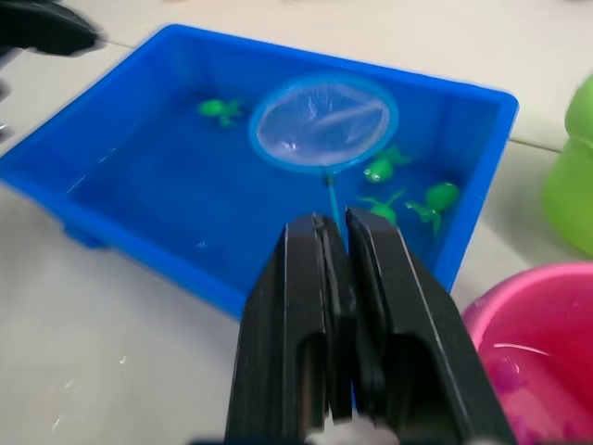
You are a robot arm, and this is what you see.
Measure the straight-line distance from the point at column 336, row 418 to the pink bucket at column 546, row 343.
17.2 cm
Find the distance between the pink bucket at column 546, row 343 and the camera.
18.3 cm
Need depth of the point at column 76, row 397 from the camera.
23.5 cm
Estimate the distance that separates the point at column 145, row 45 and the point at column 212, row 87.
6.6 cm
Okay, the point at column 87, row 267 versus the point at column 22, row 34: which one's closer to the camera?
the point at column 22, row 34
